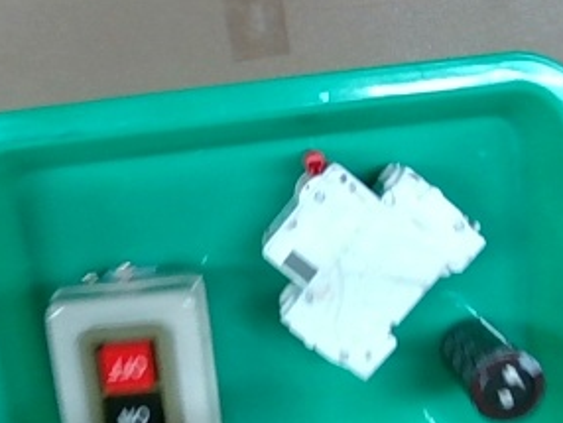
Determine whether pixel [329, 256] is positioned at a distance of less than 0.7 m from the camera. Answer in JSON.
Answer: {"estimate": true}
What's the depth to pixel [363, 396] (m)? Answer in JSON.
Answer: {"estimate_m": 0.341}
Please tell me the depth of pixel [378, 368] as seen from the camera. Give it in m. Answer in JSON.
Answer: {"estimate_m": 0.340}
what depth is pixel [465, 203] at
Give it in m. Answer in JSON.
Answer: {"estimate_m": 0.330}
